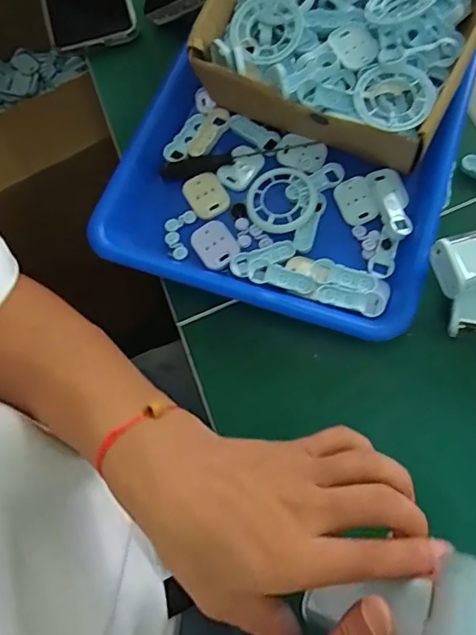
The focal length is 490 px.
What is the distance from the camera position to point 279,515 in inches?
9.66

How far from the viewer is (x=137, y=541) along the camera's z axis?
0.38 m

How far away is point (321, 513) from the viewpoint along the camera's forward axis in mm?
246

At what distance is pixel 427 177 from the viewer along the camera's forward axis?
0.36 metres

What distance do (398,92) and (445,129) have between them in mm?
51

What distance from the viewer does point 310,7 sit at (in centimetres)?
35.5

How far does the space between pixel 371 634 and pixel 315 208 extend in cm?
27.3

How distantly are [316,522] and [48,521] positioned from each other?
0.556 feet

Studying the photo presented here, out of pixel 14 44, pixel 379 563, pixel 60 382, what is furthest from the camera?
pixel 14 44

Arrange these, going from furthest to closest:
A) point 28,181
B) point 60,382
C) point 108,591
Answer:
point 28,181
point 108,591
point 60,382

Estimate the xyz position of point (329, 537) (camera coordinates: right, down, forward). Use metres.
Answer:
(0.047, 0.103, 0.244)

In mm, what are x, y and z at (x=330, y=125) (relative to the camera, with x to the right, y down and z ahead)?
(70, -142, 337)

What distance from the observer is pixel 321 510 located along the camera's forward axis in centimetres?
24.6

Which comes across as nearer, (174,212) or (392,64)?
(392,64)

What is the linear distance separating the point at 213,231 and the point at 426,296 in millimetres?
174

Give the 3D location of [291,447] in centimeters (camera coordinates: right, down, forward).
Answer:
(3.4, 6.9, 28.1)

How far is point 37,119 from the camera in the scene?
2.412 feet

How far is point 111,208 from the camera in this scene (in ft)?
1.30

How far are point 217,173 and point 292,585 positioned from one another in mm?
299

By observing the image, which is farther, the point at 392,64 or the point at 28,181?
the point at 28,181

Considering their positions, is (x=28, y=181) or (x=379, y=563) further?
(x=28, y=181)

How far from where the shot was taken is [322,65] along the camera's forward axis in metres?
0.34

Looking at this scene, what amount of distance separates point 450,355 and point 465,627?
0.647 feet
